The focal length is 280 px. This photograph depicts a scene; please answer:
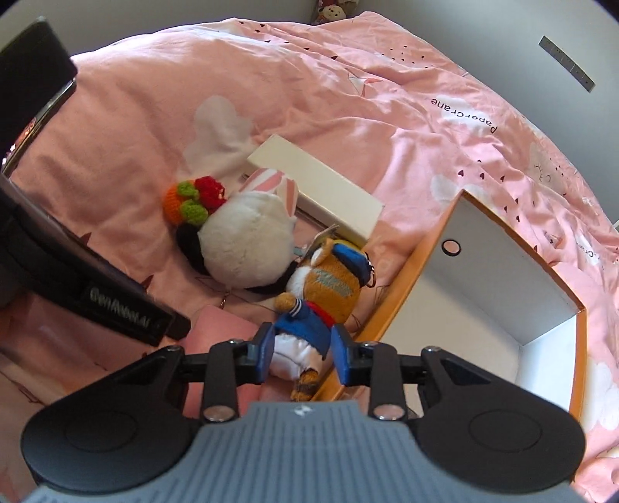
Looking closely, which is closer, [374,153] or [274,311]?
[274,311]

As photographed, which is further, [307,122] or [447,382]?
[307,122]

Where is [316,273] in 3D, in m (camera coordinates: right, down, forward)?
(0.008, 0.012, 0.230)

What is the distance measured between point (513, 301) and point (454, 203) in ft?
0.502

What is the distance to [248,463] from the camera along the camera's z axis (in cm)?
4.2

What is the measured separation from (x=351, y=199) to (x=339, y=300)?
0.128 metres

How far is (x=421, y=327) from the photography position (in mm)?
287

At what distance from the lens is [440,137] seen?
0.404 m

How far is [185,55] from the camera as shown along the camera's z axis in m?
0.230

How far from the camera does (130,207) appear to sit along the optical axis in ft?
0.699

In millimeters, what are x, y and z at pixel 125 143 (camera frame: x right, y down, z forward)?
(-152, -97, 196)

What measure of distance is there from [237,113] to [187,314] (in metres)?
0.210

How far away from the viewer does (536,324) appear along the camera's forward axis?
0.270 m

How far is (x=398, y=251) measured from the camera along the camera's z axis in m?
0.329

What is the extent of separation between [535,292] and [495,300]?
0.055 metres

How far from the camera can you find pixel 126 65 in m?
0.186

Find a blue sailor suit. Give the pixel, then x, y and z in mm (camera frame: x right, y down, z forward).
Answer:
(307, 331), at (1, 54, 211)

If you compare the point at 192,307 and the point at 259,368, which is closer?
the point at 259,368
